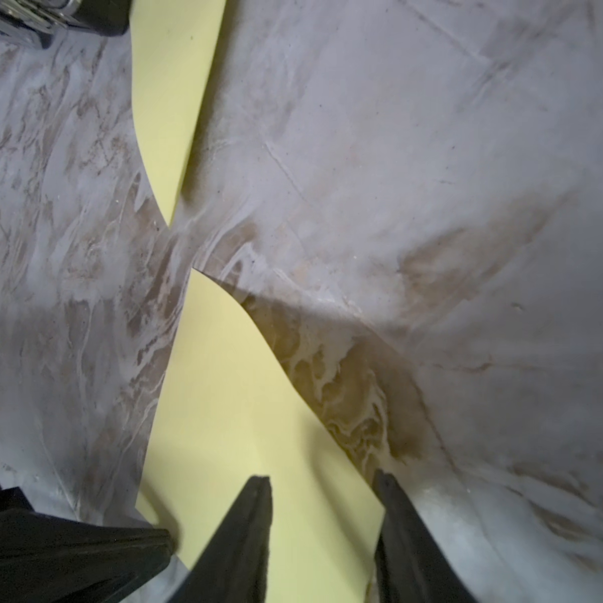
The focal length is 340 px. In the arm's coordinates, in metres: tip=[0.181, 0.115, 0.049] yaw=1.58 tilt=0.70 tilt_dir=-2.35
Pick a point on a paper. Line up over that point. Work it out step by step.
Paper: pixel (222, 391)
Spot straight below the gripper: (377, 443)
Error right in the image ≈ -0.080 m
Error up in the image ≈ 0.010 m
Image right, in the arm's axes = (cos(yaw), sin(yaw)) = (cos(1.58), sin(1.58)) = (-0.009, 1.000)
Image up, in the arm's axes = (-sin(yaw), cos(yaw)) = (-1.000, -0.009)
Move = error right × image right + error up × image up = -0.080 × (-0.009, 1.000) + 0.010 × (-1.000, -0.009) = (-0.009, -0.080) m
New position = tip + move = (0.181, 0.115) + (-0.009, -0.080) = (0.172, 0.035) m
Length of the move = √((-0.009)² + (-0.080)²) = 0.081 m
Lined up already (within 0.02 m)? 0.081 ≥ 0.02, so no
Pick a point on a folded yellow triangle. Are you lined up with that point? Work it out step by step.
Folded yellow triangle: pixel (170, 104)
Spot straight below the gripper: (377, 443)
Error right in the image ≈ -0.100 m
Error up in the image ≈ 0.140 m
Image right, in the arm's axes = (cos(yaw), sin(yaw)) = (cos(1.58), sin(1.58)) = (-0.009, 1.000)
Image up, in the arm's axes = (-sin(yaw), cos(yaw)) = (-1.000, -0.009)
Move = error right × image right + error up × image up = -0.100 × (-0.009, 1.000) + 0.140 × (-1.000, -0.009) = (-0.139, -0.101) m
New position = tip + move = (0.181, 0.115) + (-0.139, -0.101) = (0.042, 0.014) m
Length of the move = √((-0.139)² + (-0.101)²) = 0.172 m
Lined up (within 0.02 m)? 0.172 ≥ 0.02, so no
